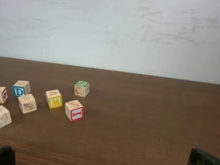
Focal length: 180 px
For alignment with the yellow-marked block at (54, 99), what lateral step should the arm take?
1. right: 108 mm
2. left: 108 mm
2

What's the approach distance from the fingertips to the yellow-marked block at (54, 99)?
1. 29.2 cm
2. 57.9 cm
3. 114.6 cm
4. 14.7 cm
1

